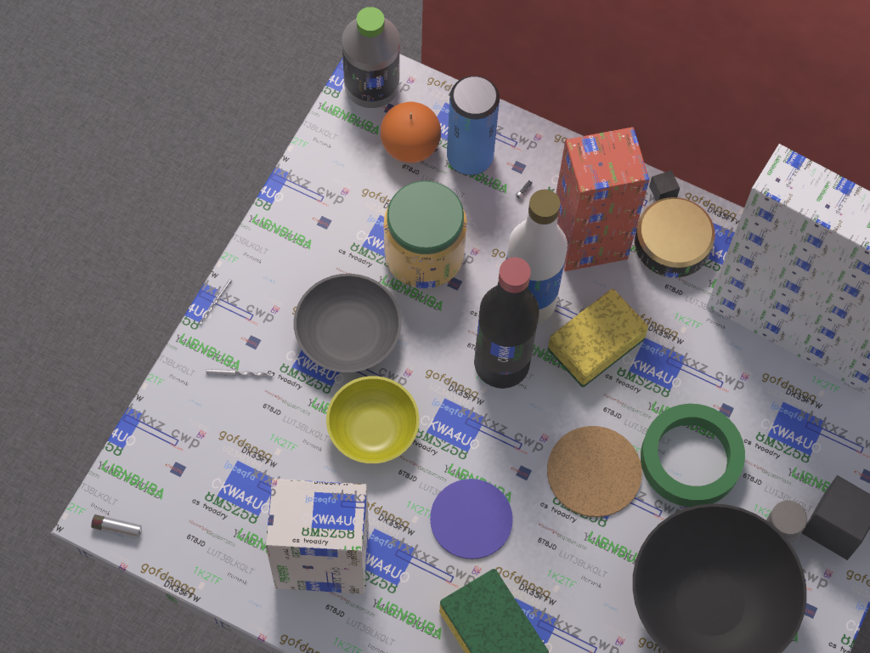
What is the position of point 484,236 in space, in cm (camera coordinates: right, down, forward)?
(5.5, -9.9, 202.2)

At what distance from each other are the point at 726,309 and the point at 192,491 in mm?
602

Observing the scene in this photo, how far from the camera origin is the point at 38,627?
2.690 metres

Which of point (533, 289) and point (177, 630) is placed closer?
point (533, 289)

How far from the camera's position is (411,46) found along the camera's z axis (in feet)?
10.154

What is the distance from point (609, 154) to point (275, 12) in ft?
4.557

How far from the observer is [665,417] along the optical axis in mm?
1916

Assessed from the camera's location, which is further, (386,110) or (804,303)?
(386,110)

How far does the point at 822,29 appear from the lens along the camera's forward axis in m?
2.032

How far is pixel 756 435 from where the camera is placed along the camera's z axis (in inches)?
76.20

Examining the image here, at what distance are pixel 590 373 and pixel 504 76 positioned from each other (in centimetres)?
65.2

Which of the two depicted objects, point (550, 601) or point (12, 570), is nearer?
point (550, 601)

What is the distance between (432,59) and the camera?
249.6cm

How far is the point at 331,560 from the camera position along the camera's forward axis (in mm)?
1753

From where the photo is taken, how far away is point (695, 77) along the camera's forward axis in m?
2.233

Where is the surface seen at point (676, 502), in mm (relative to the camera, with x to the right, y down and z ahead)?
(251, 182, 1898)

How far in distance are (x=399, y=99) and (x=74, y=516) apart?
59.7 cm

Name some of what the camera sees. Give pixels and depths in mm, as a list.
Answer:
- jar [425,235]: 1913 mm
